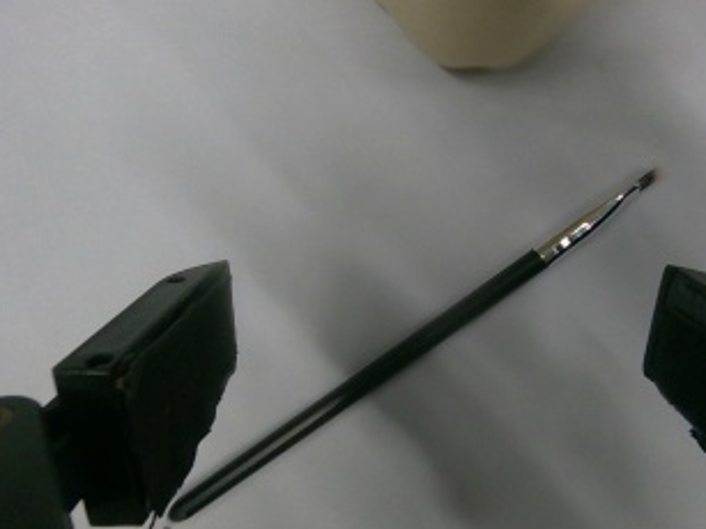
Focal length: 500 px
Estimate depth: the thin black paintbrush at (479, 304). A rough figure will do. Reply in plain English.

The distance between the camera and the thin black paintbrush at (479, 304) comes out to 12 cm.

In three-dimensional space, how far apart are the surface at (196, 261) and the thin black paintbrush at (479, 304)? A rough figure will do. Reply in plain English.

Between the surface at (196, 261) and the thin black paintbrush at (479, 304), the distance is 7 cm.

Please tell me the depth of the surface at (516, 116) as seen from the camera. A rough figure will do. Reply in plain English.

The depth at the surface at (516, 116) is 12 cm.

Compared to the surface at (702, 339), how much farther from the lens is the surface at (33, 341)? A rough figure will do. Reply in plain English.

Compared with the surface at (702, 339), the surface at (33, 341) is farther from the lens by 6 cm.

